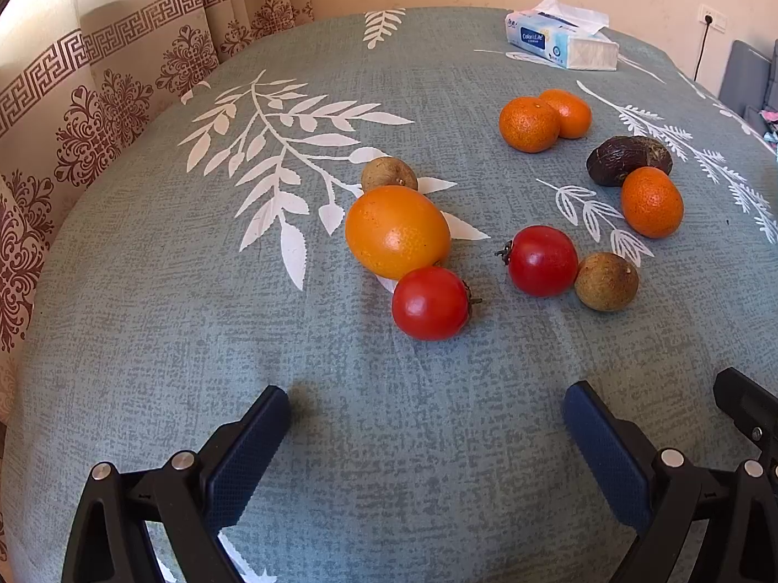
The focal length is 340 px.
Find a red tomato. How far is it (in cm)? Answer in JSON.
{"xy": [540, 257], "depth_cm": 12.3}
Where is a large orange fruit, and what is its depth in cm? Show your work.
Position in the image: (396, 232)
Opposite edges: (350, 249), (439, 211)
Apparent span = √((439 - 350)² + (249 - 211)²) = 97 px
Actual span ≈ 3.8 cm
Depth = focal length × actual span / apparent span = 340 × 3.8 / 97 = 13.3 cm
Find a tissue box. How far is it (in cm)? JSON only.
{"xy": [546, 36], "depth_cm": 28.9}
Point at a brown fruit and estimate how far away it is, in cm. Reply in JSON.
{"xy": [608, 282], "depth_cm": 11.8}
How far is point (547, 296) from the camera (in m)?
0.131
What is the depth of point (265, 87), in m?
0.282
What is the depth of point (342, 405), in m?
0.110
